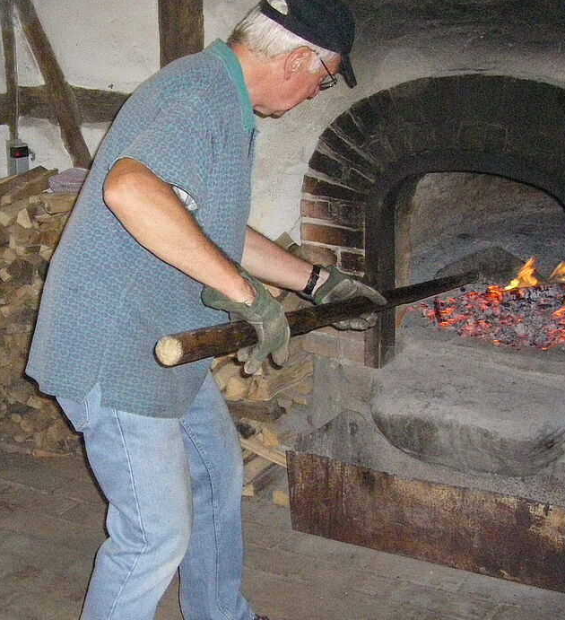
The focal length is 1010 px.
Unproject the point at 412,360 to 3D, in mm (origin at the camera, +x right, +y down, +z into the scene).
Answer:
(571, 221, 4438)

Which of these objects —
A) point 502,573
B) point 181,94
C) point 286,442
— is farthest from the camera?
point 286,442

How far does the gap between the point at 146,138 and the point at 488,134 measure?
1836mm

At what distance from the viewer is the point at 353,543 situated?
3.75 meters

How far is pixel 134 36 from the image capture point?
174 inches

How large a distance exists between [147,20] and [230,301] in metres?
2.25

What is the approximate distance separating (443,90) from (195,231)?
1.82 meters

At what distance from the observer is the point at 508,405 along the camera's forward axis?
4.01 meters

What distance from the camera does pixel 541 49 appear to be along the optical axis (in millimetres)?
3611

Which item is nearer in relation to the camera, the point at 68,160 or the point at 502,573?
the point at 502,573

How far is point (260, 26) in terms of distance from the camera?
8.42 feet

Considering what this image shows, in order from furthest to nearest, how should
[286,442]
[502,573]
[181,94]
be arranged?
[286,442] > [502,573] > [181,94]

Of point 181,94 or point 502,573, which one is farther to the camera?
point 502,573

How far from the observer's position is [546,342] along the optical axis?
169 inches

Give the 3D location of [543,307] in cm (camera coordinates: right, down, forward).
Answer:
(117, -1, 451)

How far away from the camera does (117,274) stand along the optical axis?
8.20 ft

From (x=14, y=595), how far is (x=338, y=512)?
117 centimetres

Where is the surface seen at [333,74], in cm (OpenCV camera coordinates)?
(14, -63, 271)

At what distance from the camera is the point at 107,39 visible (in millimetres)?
4513

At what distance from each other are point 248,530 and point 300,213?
135cm

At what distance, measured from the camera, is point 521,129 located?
3.74m

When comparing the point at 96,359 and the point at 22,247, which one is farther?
the point at 22,247

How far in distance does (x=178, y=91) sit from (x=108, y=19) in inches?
87.5
